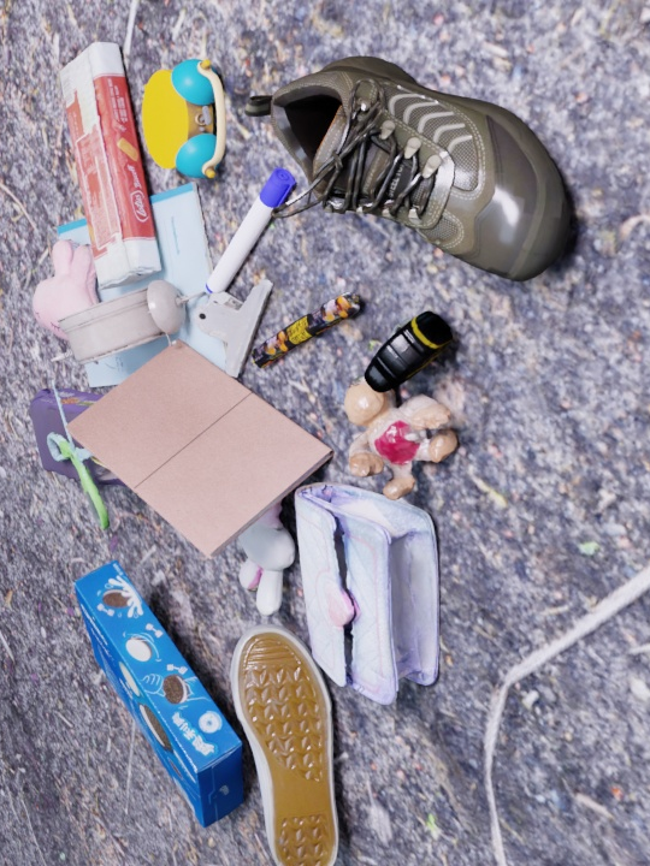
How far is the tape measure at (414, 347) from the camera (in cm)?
80.0
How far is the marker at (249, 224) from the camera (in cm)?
95.0
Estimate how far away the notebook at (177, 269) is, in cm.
111.4
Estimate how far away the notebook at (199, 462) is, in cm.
97.8
